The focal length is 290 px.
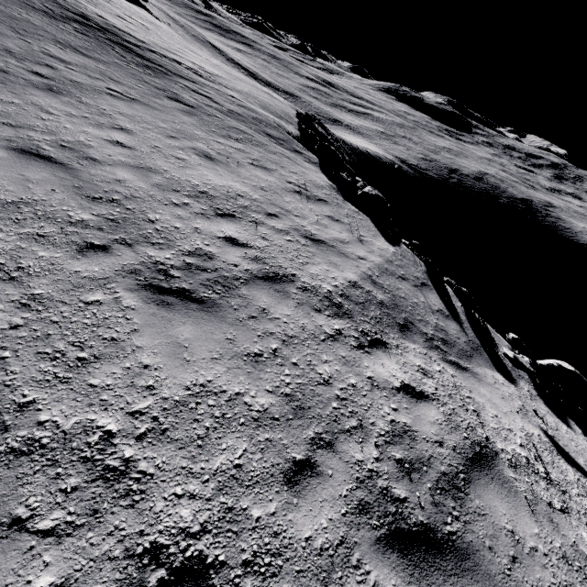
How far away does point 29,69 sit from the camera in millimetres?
8242

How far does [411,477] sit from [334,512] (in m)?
1.13

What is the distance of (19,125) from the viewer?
5.98 meters

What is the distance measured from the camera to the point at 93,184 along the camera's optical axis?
17.9ft

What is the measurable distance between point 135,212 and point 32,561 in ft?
15.7

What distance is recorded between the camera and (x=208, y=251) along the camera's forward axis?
17.1 ft

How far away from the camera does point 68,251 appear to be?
410 centimetres

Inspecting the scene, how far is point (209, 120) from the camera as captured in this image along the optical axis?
36.7 feet

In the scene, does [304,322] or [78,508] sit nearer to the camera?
[78,508]

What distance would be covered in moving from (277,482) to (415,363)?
3483 millimetres

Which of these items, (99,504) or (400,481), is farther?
(400,481)

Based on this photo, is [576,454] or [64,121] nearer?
[576,454]

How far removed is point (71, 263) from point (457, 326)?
8.44 m

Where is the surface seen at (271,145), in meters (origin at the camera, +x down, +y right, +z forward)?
(-6.20, -0.90, 12.29)

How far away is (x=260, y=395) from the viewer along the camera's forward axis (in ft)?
11.6

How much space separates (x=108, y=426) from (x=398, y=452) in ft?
10.6

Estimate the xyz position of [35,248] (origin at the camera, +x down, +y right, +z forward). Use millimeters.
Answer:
(-611, -3472, 3947)

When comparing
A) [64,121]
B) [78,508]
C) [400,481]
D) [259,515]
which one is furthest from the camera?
[64,121]

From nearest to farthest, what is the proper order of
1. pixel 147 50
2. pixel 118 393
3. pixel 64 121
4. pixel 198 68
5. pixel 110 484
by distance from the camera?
pixel 110 484 < pixel 118 393 < pixel 64 121 < pixel 147 50 < pixel 198 68

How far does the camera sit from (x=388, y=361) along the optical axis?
4926mm

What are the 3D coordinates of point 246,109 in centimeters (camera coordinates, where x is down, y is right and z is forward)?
(-937, -241, 1496)

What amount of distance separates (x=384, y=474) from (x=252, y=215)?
5688 mm

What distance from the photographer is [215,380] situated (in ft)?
11.4
